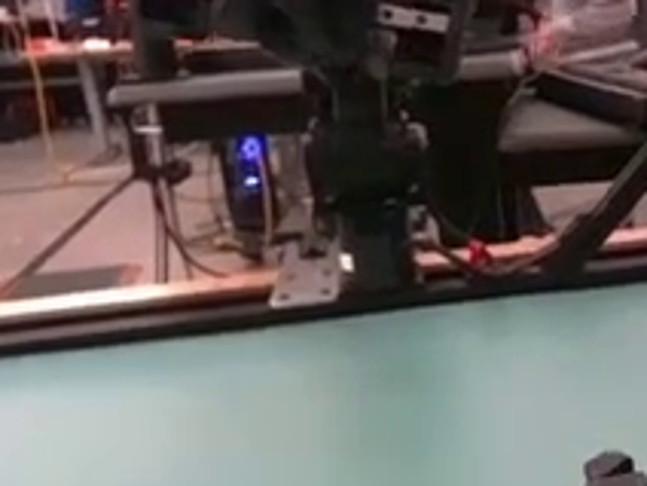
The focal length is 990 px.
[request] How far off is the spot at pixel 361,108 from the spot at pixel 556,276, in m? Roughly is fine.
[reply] around 0.18 meters
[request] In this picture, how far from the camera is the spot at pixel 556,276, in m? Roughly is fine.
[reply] around 0.67 meters
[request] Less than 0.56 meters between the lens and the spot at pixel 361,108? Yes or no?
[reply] no
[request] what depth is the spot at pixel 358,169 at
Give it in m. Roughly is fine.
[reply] around 0.72 meters
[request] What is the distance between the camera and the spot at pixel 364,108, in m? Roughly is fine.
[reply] around 0.71 meters
